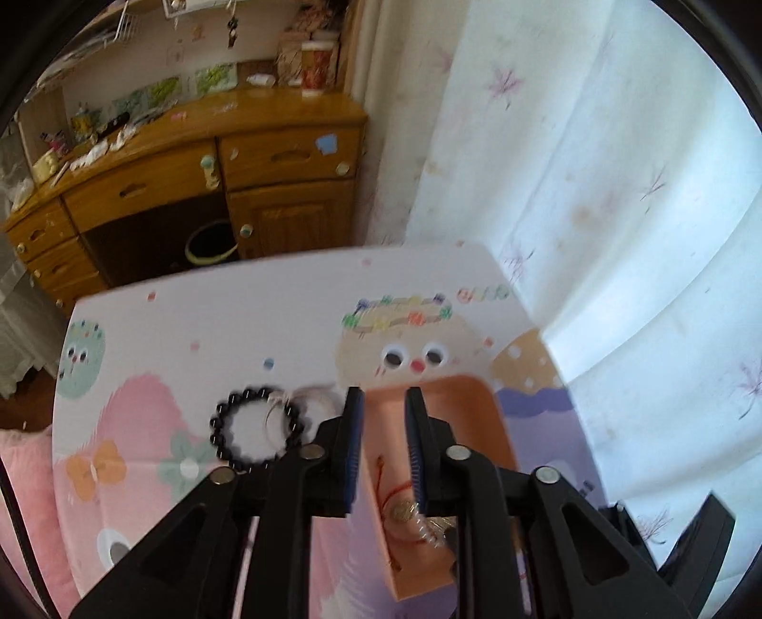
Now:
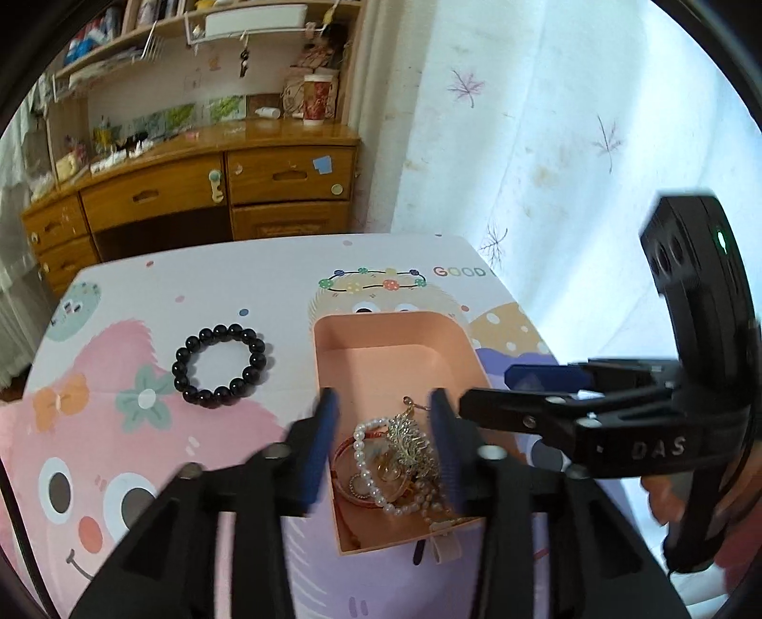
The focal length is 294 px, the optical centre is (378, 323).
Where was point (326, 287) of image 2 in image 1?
[351, 326]
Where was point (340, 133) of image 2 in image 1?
[343, 105]
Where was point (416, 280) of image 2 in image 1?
[441, 310]
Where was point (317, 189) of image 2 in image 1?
[321, 169]
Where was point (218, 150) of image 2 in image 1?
[209, 135]
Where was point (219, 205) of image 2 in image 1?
[214, 192]
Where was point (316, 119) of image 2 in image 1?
[316, 89]
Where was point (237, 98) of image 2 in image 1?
[226, 66]
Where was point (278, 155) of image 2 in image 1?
[277, 136]
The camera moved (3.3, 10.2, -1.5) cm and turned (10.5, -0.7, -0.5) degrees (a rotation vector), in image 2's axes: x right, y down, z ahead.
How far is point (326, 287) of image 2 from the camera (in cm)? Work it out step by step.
In image 1: (351, 326)
Lens distortion: small
Corrected for the turn = (351, 326) rotated by (-10.5, 0.7, 0.5) degrees = (354, 380)
Shift in y = 380 - 287 = 93 px
Pixels from centre = 380 - 323 = 57 px
Depth = (focal length * move down - pixels from centre * move ahead) / shift = (294 * 10.2 - 57 * (-1.5)) / 93 = (2998.8 - (-85.5)) / 93 = 3084.3 / 93 = 33.2 cm
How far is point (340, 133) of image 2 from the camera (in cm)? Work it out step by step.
In image 1: (343, 105)
Lens distortion: too large to triangulate
Depth by eye ~ 67.0 cm
